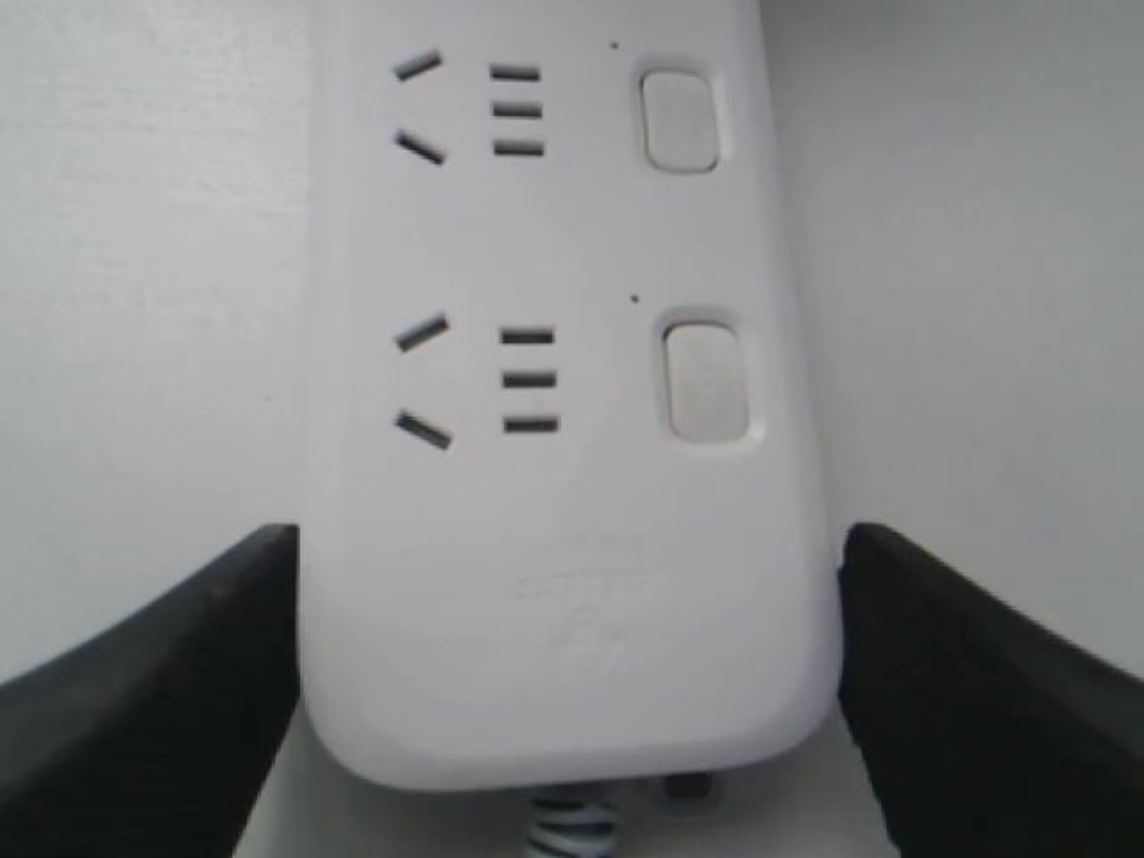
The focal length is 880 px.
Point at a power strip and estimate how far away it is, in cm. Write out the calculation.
Position in the image: (569, 562)
Edge pixels: (310, 395), (807, 395)
Span in the image = 807 − 310 = 497 px
Real span ≈ 7.0 cm
Depth = focal length × real span / span in the image = 880 × 7.0 / 497 = 12.4 cm
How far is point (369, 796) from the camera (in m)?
0.13
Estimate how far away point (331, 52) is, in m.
0.14
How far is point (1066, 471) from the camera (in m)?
0.16
